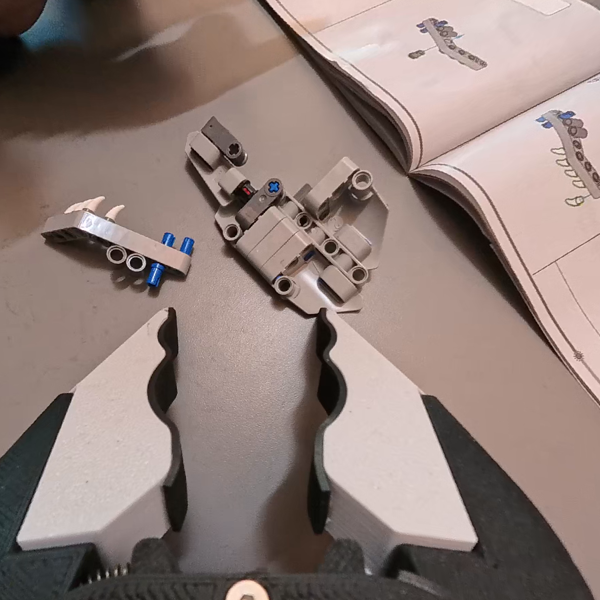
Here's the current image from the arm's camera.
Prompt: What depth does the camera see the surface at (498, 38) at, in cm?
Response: 21.3 centimeters

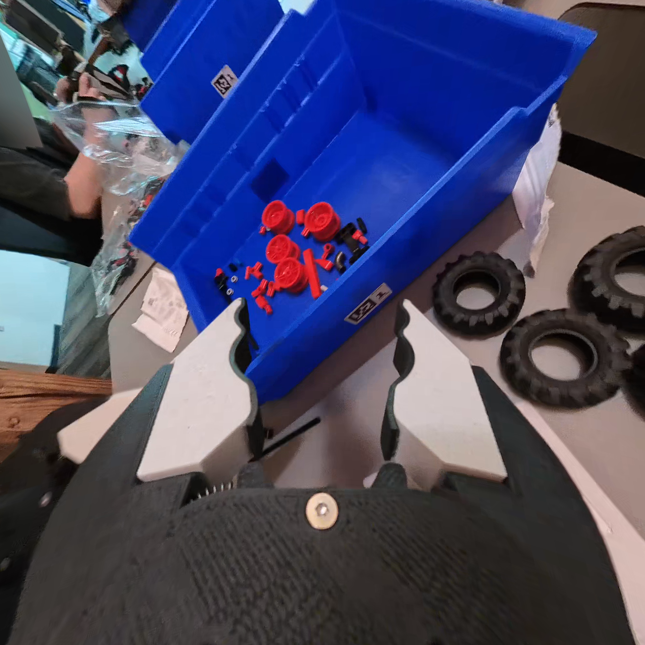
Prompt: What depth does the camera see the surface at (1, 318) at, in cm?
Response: 256.1 centimeters

